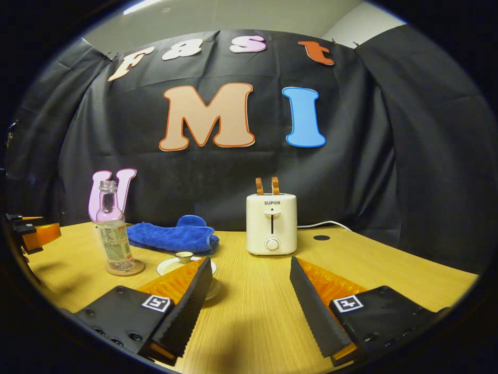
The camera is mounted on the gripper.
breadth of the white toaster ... 12.3 cm
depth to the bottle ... 22.8 cm
